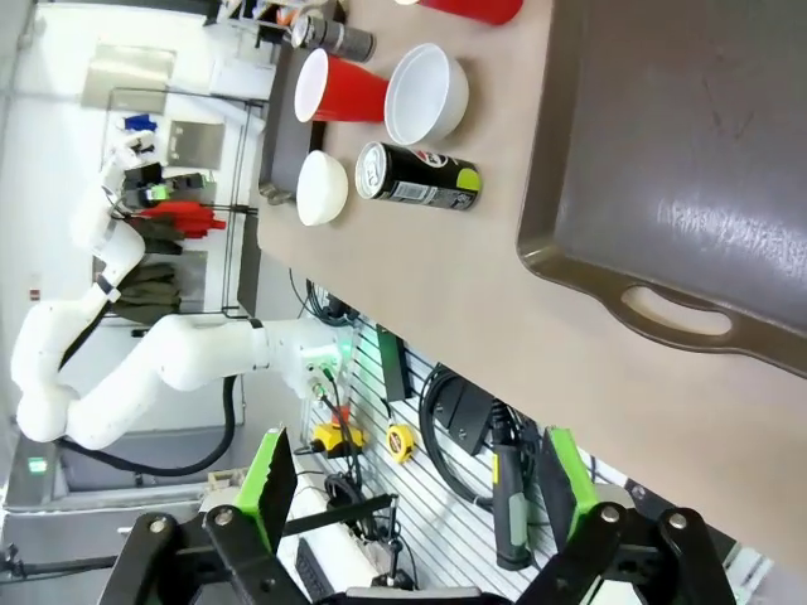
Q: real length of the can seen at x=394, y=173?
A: 12.2 cm
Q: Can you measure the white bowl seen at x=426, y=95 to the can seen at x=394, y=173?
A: 18.4 cm
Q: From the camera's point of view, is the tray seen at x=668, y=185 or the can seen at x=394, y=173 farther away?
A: the can
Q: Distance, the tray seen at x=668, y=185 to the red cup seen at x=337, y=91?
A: 39.9 cm
